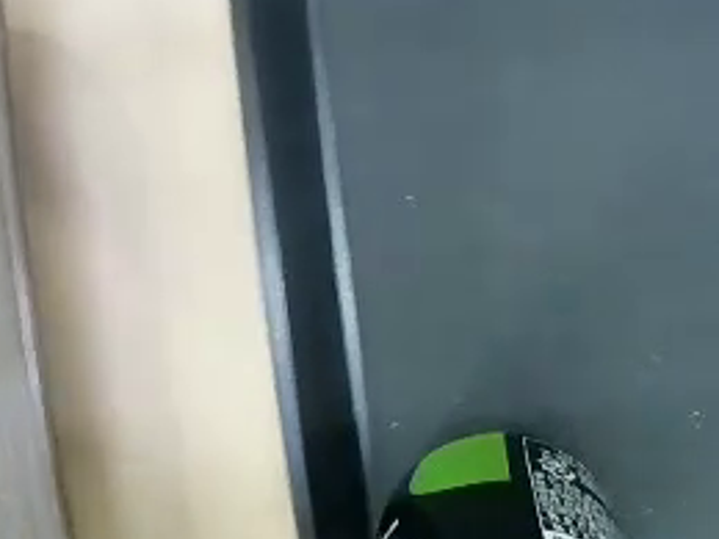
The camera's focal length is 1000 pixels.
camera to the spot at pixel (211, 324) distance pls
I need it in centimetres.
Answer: about 22.5 centimetres
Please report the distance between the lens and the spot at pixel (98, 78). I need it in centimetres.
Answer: about 22.2 centimetres
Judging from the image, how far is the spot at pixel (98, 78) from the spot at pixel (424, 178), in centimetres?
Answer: about 7.8 centimetres
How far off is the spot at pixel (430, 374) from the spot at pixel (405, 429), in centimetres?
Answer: about 1.4 centimetres
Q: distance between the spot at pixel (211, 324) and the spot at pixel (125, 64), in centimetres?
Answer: about 6.2 centimetres
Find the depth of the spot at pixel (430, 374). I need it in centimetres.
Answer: about 21.6 centimetres
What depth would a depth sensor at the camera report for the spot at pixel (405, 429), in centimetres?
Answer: about 21.8 centimetres
